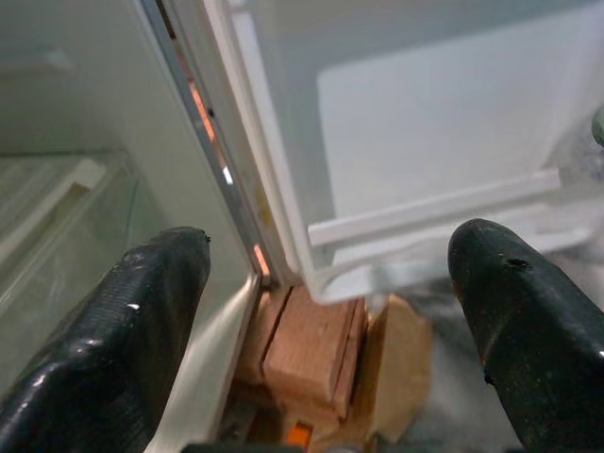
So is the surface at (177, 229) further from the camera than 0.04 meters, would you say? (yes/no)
Yes
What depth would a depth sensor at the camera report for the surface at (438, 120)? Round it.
Approx. 0.38 meters
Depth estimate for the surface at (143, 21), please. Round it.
Approx. 0.30 meters
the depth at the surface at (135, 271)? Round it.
Approx. 0.07 meters
